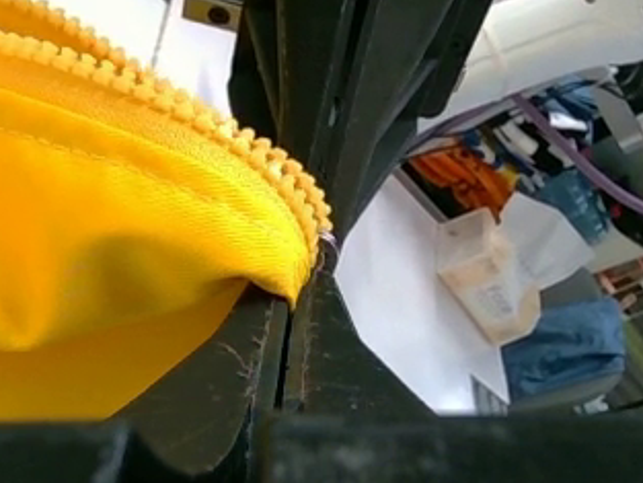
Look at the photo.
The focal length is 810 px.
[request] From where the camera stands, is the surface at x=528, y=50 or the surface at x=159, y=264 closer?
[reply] The surface at x=159, y=264 is nearer the lens.
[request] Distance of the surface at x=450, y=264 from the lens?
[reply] The depth is 0.971 meters.
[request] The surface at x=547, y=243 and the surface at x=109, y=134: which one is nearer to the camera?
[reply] The surface at x=109, y=134, I think.
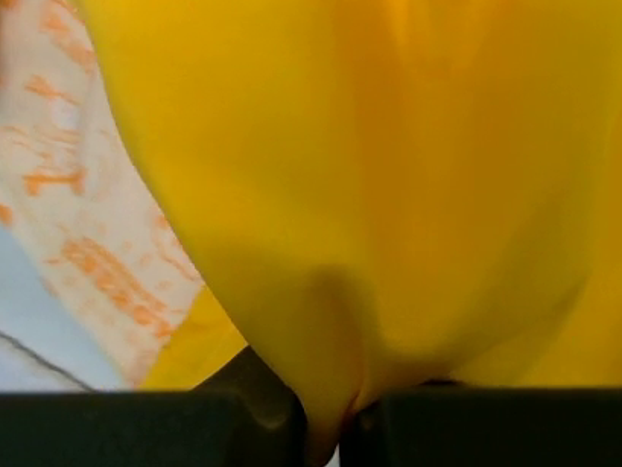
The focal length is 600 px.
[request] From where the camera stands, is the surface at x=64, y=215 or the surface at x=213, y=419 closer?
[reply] The surface at x=213, y=419 is nearer the lens.
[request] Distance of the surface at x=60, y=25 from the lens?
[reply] The depth is 0.263 meters.
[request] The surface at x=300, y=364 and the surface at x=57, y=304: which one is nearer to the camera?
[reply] The surface at x=300, y=364, I think.
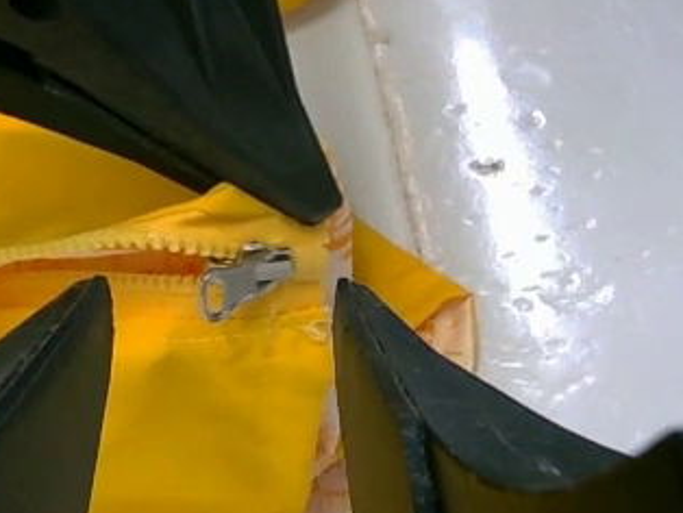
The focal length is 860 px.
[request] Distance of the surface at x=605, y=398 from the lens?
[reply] The depth is 0.380 meters.
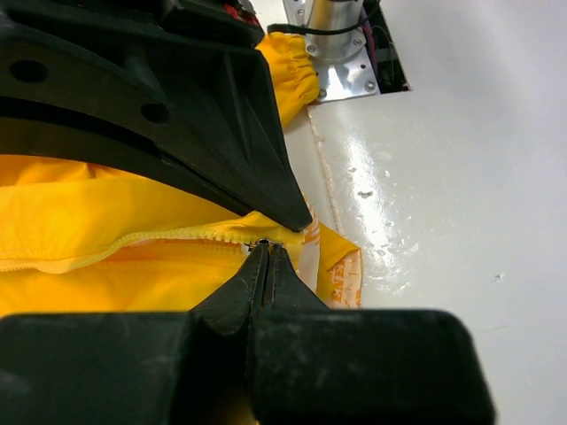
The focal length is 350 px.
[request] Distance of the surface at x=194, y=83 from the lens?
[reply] The depth is 0.136 meters.
